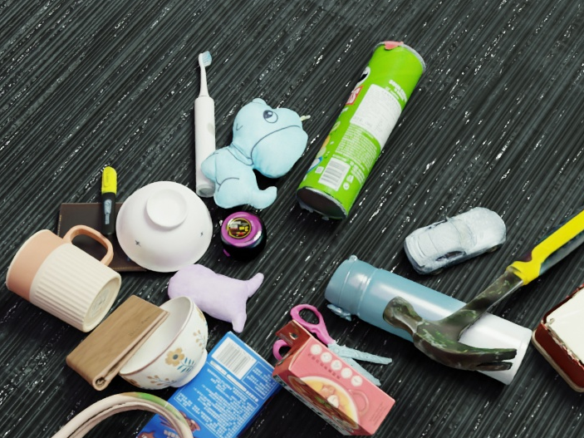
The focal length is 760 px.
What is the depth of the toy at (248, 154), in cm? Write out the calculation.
Opposite edges: (283, 108), (223, 208)
Real size across the view ≈ 14.7 cm
Apparent size = √((283 − 223)² + (208 − 108)²) = 117 px
Distance = focal length × real size ÷ apparent size = 760 × 14.7 ÷ 117 = 95.5 cm
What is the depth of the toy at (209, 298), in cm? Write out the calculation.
Opposite edges: (168, 282), (246, 313)
Real size across the view ≈ 9.8 cm
Apparent size = √((246 − 168)² + (313 − 282)²) = 84 px
Distance = focal length × real size ÷ apparent size = 760 × 9.8 ÷ 84 = 88.7 cm
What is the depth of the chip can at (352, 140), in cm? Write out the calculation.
Opposite edges: (406, 45), (316, 213)
Real size across the view ≈ 23.6 cm
Apparent size = √((406 − 316)² + (213 − 45)²) = 191 px
Distance = focal length × real size ÷ apparent size = 760 × 23.6 ÷ 191 = 93.9 cm
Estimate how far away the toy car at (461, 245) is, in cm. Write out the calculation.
Opposite edges: (407, 258), (504, 222)
Real size across the view ≈ 12.1 cm
Apparent size = √((504 − 407)² + (258 − 222)²) = 103 px
Distance = focal length × real size ÷ apparent size = 760 × 12.1 ÷ 103 = 89.3 cm
